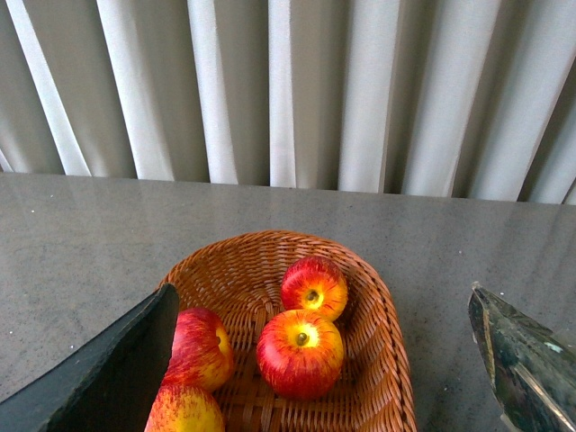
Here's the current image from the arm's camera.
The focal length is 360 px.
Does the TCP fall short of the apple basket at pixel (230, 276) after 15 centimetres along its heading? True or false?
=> true
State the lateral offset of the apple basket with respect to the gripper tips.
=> 7.5 centimetres to the left
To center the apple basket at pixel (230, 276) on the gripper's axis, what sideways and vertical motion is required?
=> 7.5 centimetres to the left; 19.9 centimetres down
